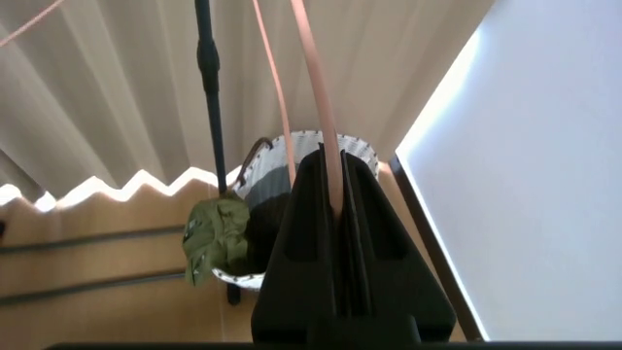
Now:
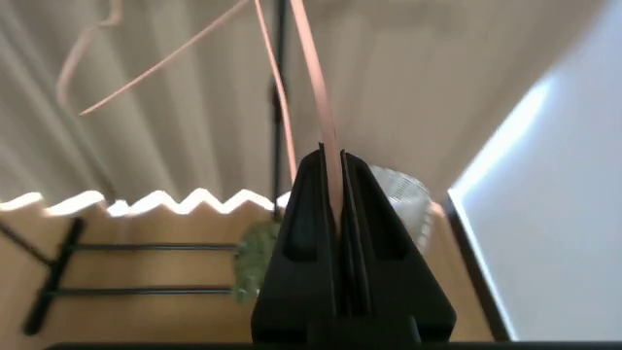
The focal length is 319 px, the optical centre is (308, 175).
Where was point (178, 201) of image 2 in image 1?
[116, 187]
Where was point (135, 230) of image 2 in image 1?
[69, 224]
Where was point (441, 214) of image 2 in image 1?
[388, 172]
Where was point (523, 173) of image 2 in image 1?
[461, 128]
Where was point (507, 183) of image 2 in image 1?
[448, 138]
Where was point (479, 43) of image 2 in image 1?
out of view
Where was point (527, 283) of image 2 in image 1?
[468, 230]
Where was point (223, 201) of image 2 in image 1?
[168, 183]
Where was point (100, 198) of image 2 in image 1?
[17, 194]
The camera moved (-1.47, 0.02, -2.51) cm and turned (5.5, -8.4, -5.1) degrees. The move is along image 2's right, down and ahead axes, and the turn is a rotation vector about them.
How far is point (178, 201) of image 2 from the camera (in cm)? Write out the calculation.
Match in image 1: (116, 187)
Lens distortion: small
Corrected for the turn = (116, 187) rotated by (-5.5, 8.4, 5.1) degrees = (172, 202)
Shift in x = 172 - 178 = -6 px, too small to triangulate
Depth by eye ≈ 119.2 cm
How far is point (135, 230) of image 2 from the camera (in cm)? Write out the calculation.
Match in image 1: (69, 224)
Lens distortion: small
Corrected for the turn = (69, 224) rotated by (-5.5, 8.4, 5.1) degrees = (128, 232)
Shift in x = 128 - 135 = -7 px, too small to triangulate
Depth by eye ≈ 111.4 cm
